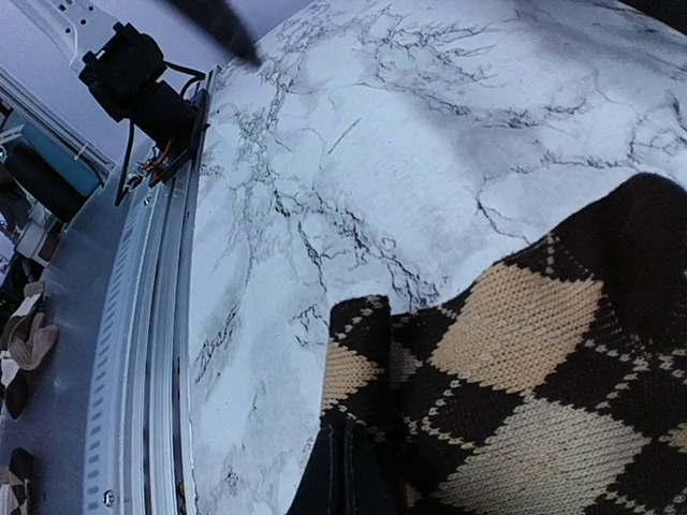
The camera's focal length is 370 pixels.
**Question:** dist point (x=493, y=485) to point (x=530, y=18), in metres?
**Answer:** 0.234

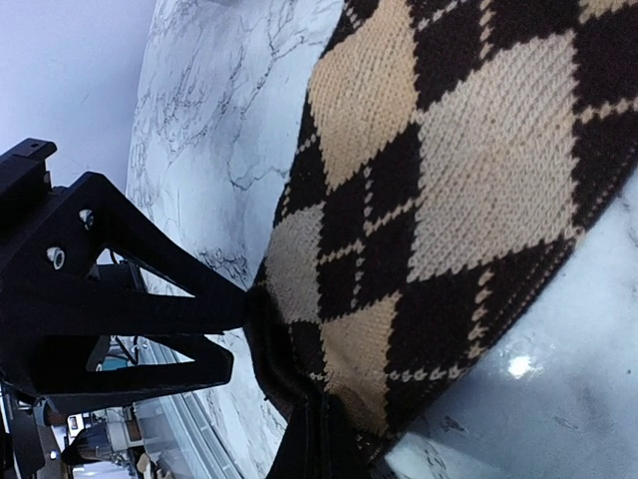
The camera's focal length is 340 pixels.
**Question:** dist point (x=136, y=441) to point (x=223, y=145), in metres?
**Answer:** 0.792

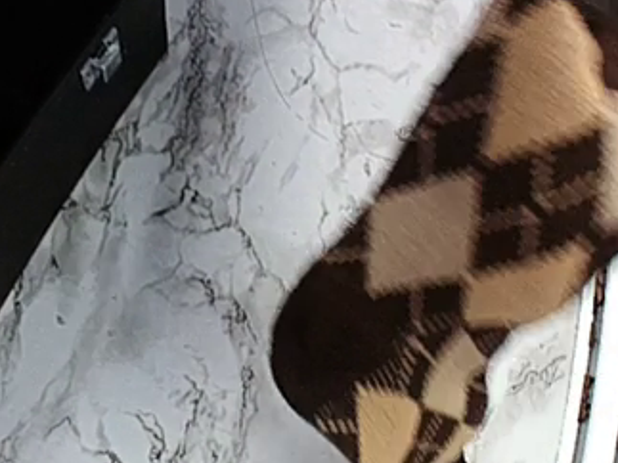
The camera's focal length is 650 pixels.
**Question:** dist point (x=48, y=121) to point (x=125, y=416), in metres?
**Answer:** 0.148

